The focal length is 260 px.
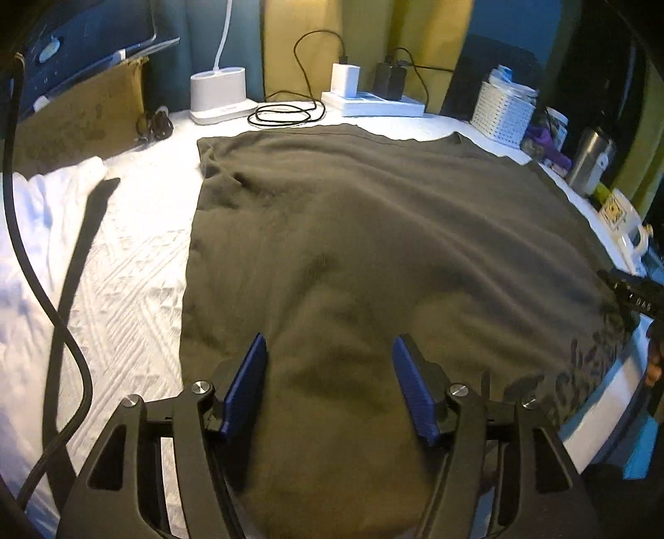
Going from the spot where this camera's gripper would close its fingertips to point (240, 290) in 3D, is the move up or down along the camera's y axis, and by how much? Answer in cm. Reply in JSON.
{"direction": "up", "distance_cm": 2.6}

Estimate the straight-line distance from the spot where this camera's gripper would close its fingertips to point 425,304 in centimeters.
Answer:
5.7

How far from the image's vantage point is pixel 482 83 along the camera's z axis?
0.35 m

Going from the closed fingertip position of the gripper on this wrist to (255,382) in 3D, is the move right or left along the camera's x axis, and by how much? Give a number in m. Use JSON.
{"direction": "left", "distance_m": 0.031}

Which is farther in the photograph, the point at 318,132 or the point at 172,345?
the point at 318,132

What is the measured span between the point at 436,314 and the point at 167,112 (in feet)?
1.46

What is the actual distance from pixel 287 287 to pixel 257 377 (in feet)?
0.17

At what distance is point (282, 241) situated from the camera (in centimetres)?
15.0

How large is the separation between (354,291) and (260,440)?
0.09 meters

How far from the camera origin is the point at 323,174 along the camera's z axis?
0.17m

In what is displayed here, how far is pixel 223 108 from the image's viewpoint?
30.7 cm

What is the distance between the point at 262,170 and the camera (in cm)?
18.7

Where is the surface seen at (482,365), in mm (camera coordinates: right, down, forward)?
(84, 50, 117)

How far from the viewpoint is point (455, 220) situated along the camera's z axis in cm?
17.2

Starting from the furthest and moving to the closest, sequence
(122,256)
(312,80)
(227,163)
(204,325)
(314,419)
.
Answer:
(312,80) > (227,163) > (122,256) > (204,325) > (314,419)

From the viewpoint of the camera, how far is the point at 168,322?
0.12 meters

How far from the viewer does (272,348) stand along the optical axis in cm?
11.8

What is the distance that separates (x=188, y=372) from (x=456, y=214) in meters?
0.20

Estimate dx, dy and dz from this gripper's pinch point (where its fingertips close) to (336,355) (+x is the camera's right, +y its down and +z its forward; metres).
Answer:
(0.003, 0.003, -0.016)

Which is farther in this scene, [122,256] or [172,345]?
[122,256]

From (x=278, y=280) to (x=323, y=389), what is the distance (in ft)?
0.21

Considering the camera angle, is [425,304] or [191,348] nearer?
[191,348]

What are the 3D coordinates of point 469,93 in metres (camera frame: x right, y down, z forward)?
(0.295, -0.384, 0.381)

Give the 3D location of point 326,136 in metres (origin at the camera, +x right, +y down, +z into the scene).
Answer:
(-0.005, -0.143, 0.237)

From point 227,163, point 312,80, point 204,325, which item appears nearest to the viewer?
point 204,325

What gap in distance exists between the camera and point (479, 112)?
1.300 ft

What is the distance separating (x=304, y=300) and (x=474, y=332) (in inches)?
3.92
